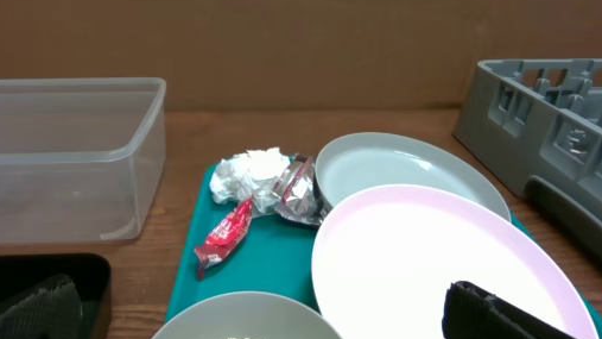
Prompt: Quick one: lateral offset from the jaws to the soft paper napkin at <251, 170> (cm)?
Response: Approximately 1.1cm left.

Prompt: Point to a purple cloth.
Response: I don't see a purple cloth.

